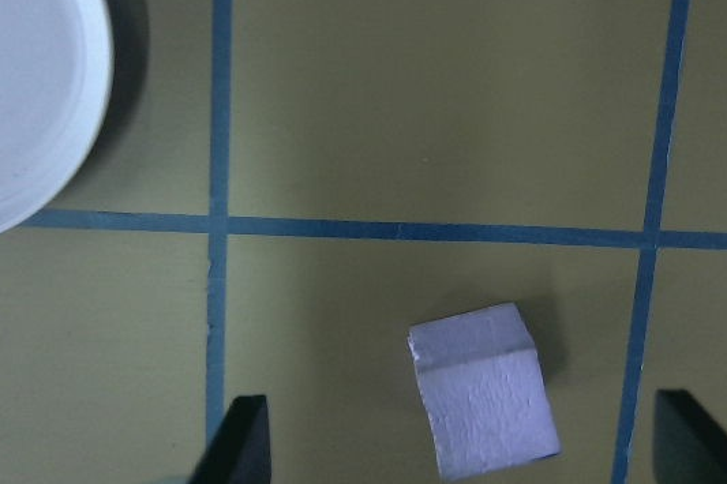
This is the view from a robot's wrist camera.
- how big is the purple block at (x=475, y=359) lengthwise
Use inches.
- 3.1 inches
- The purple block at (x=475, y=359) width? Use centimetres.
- 5.6 centimetres
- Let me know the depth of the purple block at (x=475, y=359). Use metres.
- 0.299 metres
